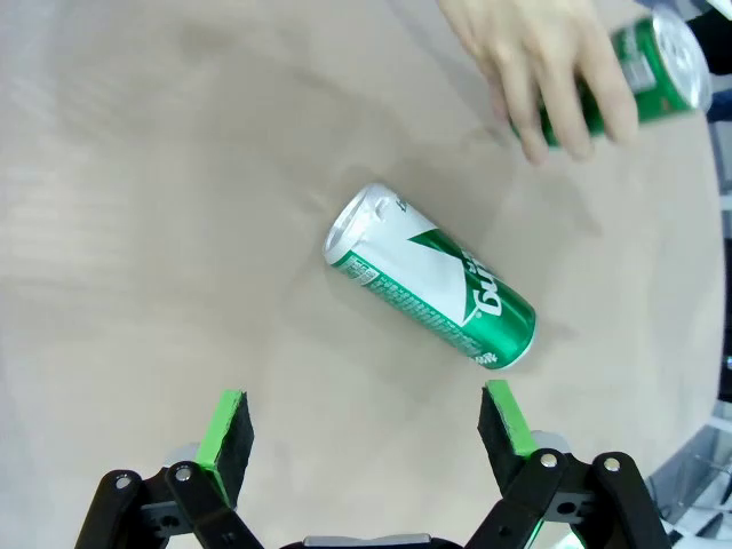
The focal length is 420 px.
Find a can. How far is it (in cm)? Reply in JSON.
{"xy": [382, 243], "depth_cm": 20.6}
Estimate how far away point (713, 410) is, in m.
0.455
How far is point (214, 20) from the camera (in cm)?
21.0
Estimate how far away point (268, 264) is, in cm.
23.3
